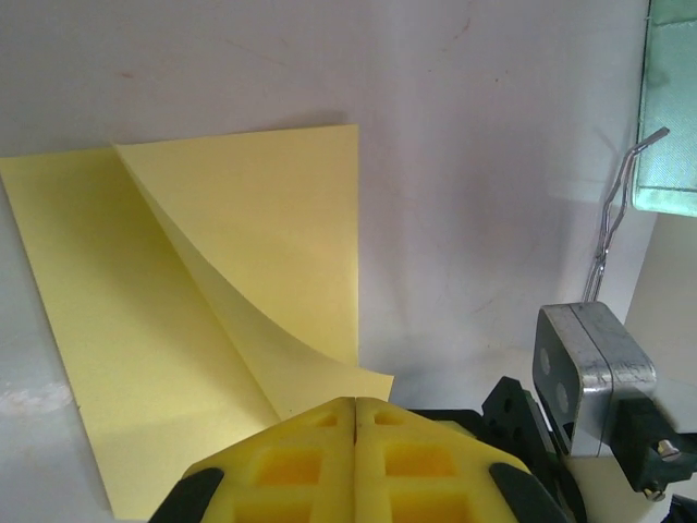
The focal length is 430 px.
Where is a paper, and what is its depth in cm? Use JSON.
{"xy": [158, 360], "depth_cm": 12.0}
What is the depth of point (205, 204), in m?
0.118
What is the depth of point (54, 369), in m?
0.102
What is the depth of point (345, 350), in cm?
17.7
